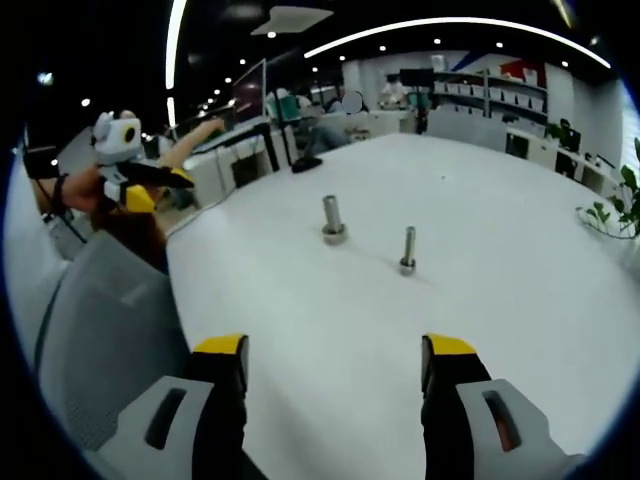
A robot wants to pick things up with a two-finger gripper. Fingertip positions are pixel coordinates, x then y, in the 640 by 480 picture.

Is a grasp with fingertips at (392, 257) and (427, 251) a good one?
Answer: Yes

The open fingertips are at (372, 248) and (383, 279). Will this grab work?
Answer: No

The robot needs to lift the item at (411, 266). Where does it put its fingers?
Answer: [[394, 256], [422, 247]]

